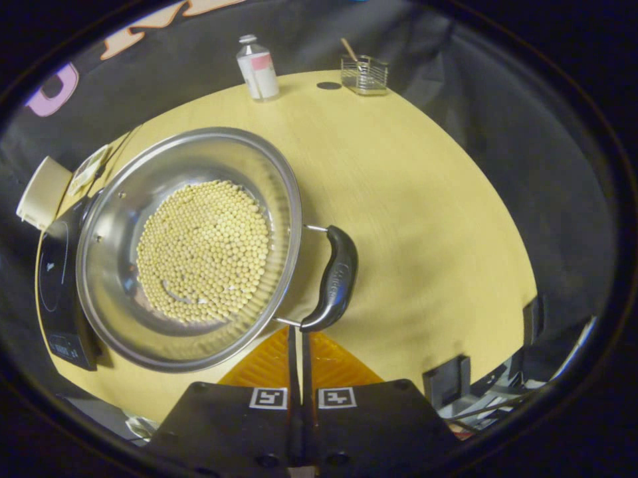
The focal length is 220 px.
### Estimate the distance between the camera and the wooden table seen at (x=415, y=219). No need to be exact. Spell it out.
Twenty-three centimetres.

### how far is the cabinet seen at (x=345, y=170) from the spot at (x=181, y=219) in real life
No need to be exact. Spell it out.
No cabinet visible.

### please estimate depth for the steel pot seen at (x=189, y=245)
No need to be exact. Spell it out.
Twenty-one centimetres.

### Report the depth value at the spot at (x=375, y=253). No need to be exact. Spell it out.
Twenty-two centimetres.

